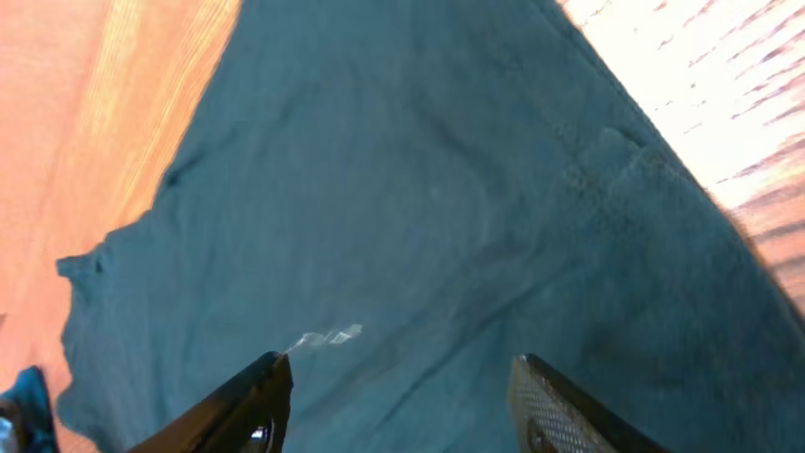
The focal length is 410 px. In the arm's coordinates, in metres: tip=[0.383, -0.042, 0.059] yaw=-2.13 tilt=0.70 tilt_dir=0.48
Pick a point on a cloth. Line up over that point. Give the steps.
Cloth: pixel (429, 189)
Going straight down, the gripper lands at: (512, 304)
Gap right in the image ~ -0.038 m
Gap up in the image ~ 0.042 m
Image right, in the arm's axes = (cos(yaw), sin(yaw)) = (cos(-2.13), sin(-2.13)) = (-0.531, -0.848)
Image up, in the arm's axes = (-sin(yaw), cos(yaw)) = (0.848, -0.531)
Move = gap right * image right + gap up * image up = -0.038 * (-0.531, -0.848) + 0.042 * (0.848, -0.531) = (0.056, 0.010) m
New position = tip + move = (0.383, -0.042) + (0.056, 0.010) = (0.439, -0.032) m
Distance to move = sqrt(0.056**2 + 0.010**2) = 0.057 m
Lined up before the move (within 0.02 m)? 0.057 >= 0.02, so no
